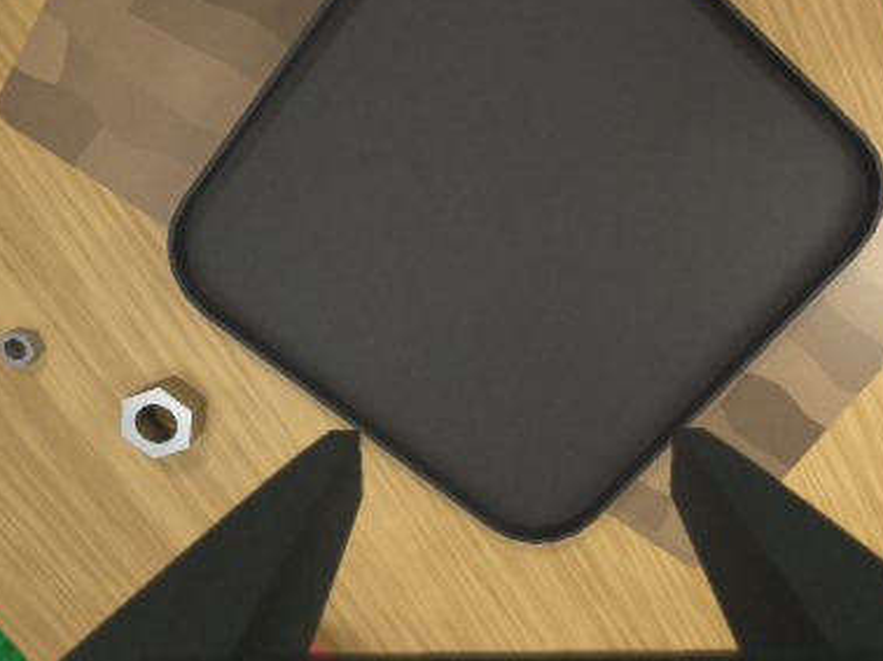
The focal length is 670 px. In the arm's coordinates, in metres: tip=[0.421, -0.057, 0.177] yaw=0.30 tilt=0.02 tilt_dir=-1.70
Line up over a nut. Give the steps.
Nut: pixel (148, 423)
Spot straight below the gripper: (508, 255)
Gap right in the picture ≈ -0.211 m
Gap up in the picture ≈ -0.098 m
Picture right, in the arm's axes = (cos(yaw), sin(yaw)) = (cos(0.30), sin(0.30)) = (0.955, 0.296)
Picture up, in the arm's axes = (-sin(yaw), cos(yaw)) = (-0.296, 0.955)
Move = gap right × picture right + gap up × picture up = -0.211 × (0.955, 0.296) + (-0.098) × (-0.296, 0.955) = (-0.172, -0.156) m
Goal = tip + move = (0.421, -0.057) + (-0.172, -0.156) = (0.249, -0.213) m
Length of the move = √((-0.172)² + (-0.156)²) = 0.232 m
Lined up to begin with (within 0.02 m)? 0.232 ≥ 0.02, so no
